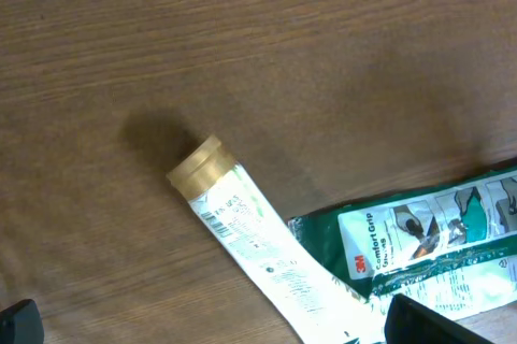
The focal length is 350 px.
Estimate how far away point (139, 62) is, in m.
0.271
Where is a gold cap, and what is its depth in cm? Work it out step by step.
Pixel: (209, 162)
Edges: (178, 190), (224, 149)
Apparent size = √((224 − 178)² + (190 − 149)²) = 62 px
Real size ≈ 4.3 cm
Depth = focal length × real size / apparent size = 350 × 4.3 / 62 = 24.3 cm
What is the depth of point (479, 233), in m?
0.315
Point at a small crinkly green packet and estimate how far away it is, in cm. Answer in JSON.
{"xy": [453, 245], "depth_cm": 31.5}
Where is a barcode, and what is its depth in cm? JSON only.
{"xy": [220, 230], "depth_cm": 25.3}
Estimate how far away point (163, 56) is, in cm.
27.3
